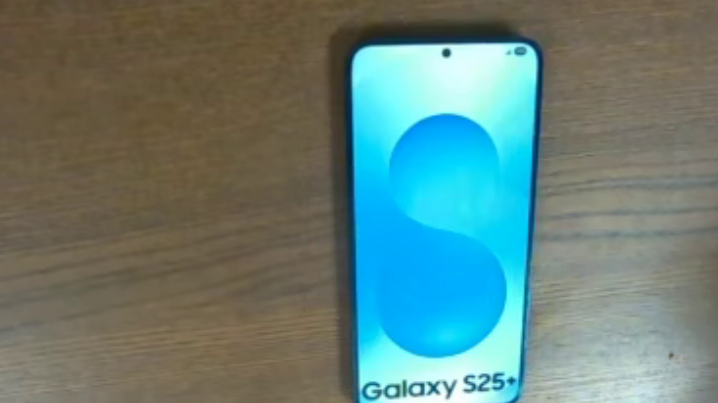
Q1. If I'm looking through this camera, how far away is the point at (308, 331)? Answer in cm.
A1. 27.0 cm.

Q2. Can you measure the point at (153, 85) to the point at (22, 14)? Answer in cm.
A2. 5.0 cm.

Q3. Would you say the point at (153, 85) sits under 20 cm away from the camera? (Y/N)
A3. N.

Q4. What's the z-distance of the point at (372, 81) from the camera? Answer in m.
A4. 0.243 m.

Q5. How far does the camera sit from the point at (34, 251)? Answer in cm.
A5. 24.9 cm.

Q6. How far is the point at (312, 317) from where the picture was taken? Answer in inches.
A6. 10.6 in.

